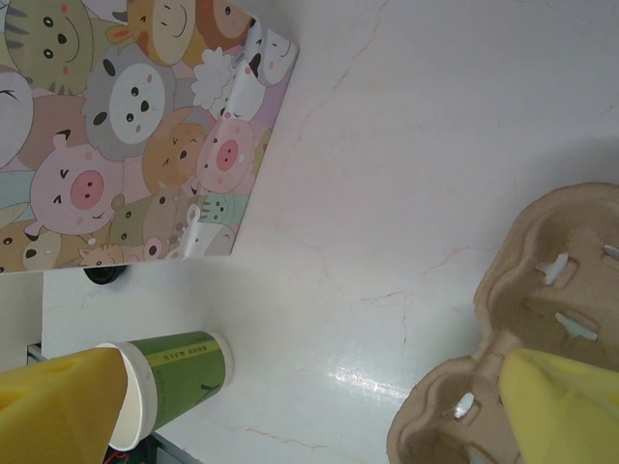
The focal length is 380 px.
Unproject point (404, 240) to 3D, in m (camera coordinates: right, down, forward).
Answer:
(0.072, 0.006, 0.281)

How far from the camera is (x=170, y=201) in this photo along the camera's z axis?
0.31m

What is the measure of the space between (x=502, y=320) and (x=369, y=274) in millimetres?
106

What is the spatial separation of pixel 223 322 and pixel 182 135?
7.82 inches

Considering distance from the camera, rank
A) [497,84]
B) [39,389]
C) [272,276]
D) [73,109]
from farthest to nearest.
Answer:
[272,276], [497,84], [73,109], [39,389]

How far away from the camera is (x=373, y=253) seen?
296 millimetres

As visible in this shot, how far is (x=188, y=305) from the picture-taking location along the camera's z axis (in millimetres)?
428

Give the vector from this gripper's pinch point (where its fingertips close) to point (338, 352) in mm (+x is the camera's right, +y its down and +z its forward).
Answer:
(24, 66, 220)

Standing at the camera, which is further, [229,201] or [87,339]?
[87,339]

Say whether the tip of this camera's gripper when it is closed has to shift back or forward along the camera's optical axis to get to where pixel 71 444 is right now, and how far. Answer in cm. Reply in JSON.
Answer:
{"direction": "back", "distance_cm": 1.8}

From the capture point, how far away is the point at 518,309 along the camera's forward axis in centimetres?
22.5

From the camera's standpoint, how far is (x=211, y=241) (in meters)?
0.36

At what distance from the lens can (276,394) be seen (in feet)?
1.16

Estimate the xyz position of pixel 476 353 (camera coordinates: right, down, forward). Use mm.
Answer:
(95, 69, 214)

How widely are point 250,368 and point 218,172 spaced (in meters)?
0.19

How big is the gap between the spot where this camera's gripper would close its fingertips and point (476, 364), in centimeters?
15.7

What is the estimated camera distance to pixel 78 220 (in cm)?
25.1

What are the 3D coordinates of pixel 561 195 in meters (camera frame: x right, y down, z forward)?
(0.125, -0.018, 0.186)

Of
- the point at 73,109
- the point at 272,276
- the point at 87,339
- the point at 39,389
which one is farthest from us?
the point at 87,339

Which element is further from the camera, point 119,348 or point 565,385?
point 119,348

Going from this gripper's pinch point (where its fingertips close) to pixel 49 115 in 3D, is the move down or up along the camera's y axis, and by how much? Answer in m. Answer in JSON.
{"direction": "up", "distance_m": 0.098}

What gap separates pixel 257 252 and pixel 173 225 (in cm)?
8.3

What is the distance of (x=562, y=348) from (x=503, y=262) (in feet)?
0.19

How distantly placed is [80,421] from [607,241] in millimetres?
250

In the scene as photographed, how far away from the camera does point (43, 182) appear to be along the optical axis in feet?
0.72

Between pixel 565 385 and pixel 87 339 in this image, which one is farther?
pixel 87 339

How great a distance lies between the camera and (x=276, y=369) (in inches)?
13.91
